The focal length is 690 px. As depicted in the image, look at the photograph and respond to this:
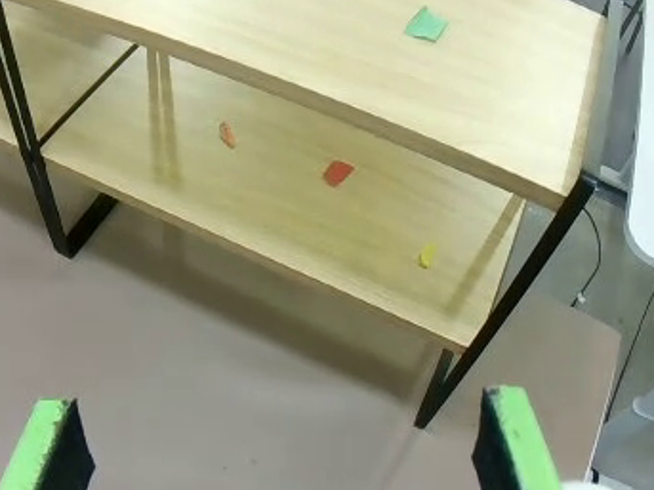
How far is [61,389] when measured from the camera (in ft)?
1.980

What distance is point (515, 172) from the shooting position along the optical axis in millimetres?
365

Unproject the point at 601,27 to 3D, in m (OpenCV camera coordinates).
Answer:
(0.205, -0.158, 0.467)

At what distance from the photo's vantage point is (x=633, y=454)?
1440 mm

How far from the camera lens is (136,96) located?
1.997ft

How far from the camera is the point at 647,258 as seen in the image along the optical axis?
800 mm

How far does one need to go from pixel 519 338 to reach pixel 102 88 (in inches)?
19.26

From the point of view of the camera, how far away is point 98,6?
0.400 metres

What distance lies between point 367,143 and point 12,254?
0.387m

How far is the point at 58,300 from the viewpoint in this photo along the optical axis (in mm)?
655

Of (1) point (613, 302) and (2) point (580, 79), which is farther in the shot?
(1) point (613, 302)

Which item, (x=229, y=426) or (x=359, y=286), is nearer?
(x=359, y=286)

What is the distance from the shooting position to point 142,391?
616 mm

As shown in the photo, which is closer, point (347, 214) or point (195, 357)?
point (347, 214)

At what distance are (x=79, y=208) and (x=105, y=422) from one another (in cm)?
25.0

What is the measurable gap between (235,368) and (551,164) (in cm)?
38.1

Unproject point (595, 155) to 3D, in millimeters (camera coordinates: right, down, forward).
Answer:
(159, -52, 383)

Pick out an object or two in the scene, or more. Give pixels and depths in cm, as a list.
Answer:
- shelves [273, 14]: 41.5 cm
